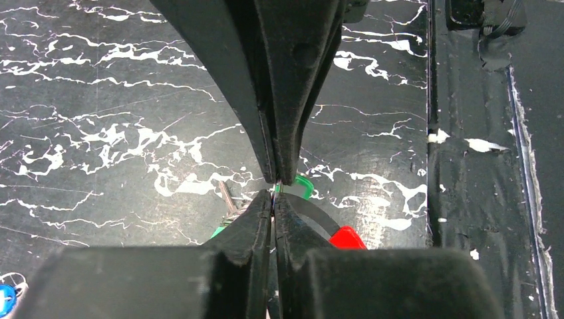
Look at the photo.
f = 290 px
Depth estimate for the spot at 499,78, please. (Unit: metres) 0.260 m
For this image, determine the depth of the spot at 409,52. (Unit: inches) 10.9 in
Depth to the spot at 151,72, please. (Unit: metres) 0.289 m
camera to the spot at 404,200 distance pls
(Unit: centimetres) 21.7 cm
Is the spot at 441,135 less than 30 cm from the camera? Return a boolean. true
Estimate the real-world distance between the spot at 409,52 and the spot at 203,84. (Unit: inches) 7.9 in
